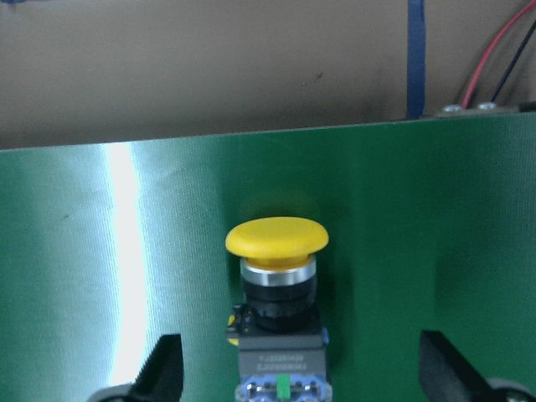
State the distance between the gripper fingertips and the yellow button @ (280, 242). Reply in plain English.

Approximately 45 millimeters.

